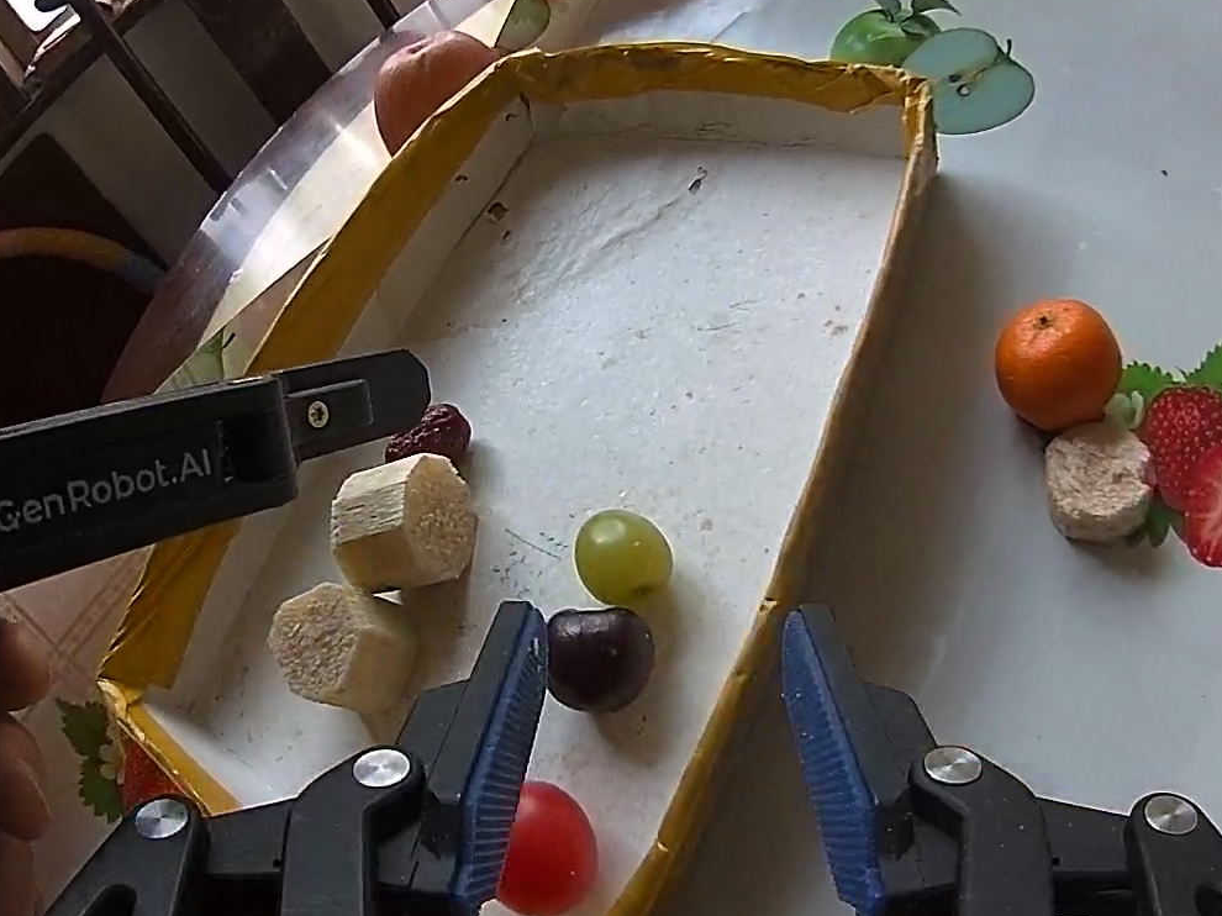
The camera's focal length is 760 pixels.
Q: If the green grape located at 621,549 and the tangerine located at 1059,361 swapped places, would the green grape located at 621,549 end up farther left in the picture?
A: No
Q: Reading the scene right to left like a line of text, which comes first, the red cherry tomato located at 552,845 or the tangerine located at 1059,361?
A: The tangerine
